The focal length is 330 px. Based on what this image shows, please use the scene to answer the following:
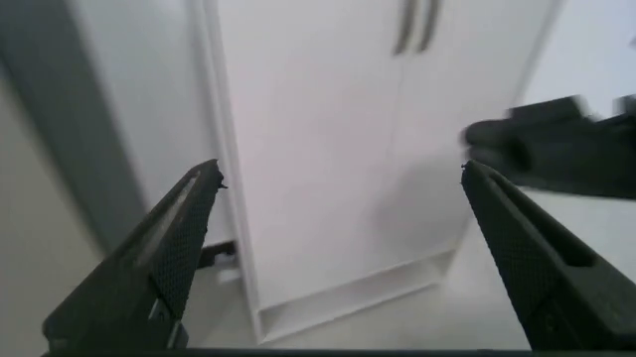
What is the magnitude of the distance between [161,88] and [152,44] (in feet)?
0.229

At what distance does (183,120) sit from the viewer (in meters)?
0.564

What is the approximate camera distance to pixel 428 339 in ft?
2.238

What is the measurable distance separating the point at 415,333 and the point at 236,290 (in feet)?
1.358

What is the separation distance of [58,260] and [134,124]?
0.254 meters

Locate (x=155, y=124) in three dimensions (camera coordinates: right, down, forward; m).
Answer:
(-0.277, -0.101, 0.553)

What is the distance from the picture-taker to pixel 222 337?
2.203 ft

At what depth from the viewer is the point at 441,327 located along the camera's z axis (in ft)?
2.305

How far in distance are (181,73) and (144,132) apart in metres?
0.125

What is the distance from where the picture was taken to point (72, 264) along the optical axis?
38.0cm

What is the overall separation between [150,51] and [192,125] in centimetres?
13.6

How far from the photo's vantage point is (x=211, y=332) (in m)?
0.679

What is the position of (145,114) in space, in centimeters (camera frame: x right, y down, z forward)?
(-28.6, -11.4, 53.7)

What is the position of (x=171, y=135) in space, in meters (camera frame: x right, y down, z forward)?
(-0.259, -0.085, 0.574)

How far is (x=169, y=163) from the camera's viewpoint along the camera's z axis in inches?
23.78

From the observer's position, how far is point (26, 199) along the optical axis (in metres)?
0.319

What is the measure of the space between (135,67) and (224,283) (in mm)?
508

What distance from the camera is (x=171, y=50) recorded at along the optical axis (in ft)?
1.600
